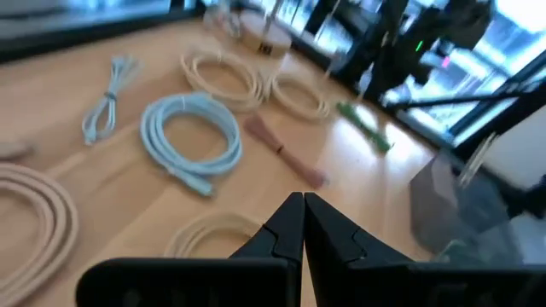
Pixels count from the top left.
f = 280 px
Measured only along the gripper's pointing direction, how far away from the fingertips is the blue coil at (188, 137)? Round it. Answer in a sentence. Looking down the gripper's axis, the fingertips are behind the blue coil at (188, 137) by 10in.
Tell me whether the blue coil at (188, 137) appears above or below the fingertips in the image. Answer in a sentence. The blue coil at (188, 137) appears above the fingertips in the image.
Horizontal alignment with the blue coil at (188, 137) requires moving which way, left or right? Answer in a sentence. Aligning the TCP with the blue coil at (188, 137) requires a shift to the left.
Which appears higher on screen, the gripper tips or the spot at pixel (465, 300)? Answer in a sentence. In the photo, the gripper tips appear higher than the spot at pixel (465, 300).
